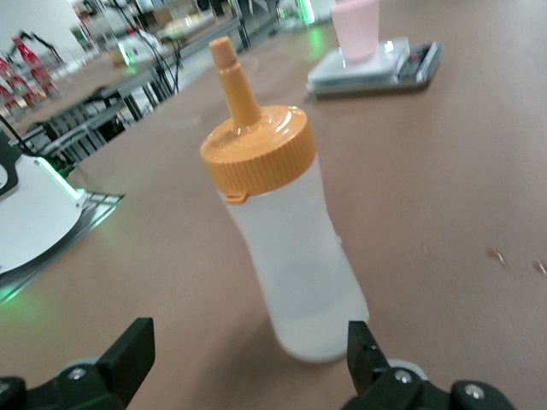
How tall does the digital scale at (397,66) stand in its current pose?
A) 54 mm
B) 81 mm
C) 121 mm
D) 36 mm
D)
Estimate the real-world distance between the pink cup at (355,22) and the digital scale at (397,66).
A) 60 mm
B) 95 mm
B)
